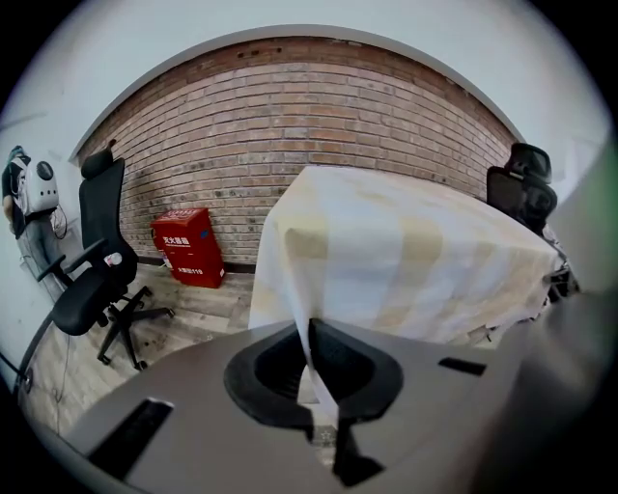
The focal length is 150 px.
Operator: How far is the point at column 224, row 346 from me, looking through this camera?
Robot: Approx. 6.3 centimetres
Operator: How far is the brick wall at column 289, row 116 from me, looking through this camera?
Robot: Approx. 56.3 centimetres
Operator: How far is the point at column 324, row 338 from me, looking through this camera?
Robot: Approx. 8.8 centimetres
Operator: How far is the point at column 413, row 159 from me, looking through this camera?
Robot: Approx. 65.4 centimetres
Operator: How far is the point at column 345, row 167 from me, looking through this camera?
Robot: Approx. 70.2 centimetres
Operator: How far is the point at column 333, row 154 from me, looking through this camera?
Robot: Approx. 66.8 centimetres
